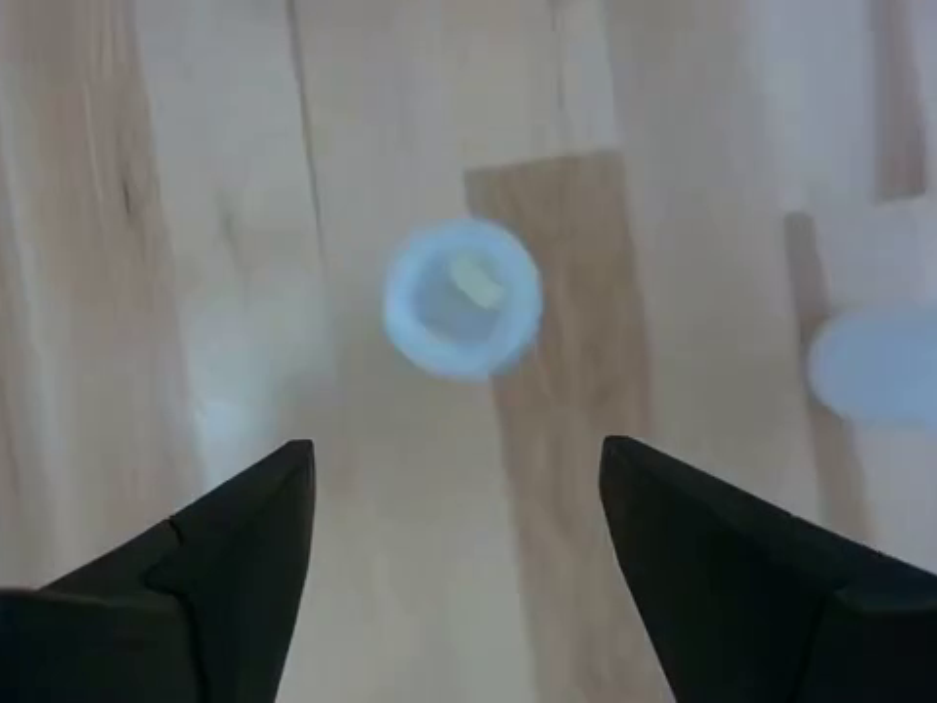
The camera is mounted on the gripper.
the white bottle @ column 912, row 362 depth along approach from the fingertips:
0.04 meters.
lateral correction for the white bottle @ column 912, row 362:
Right.
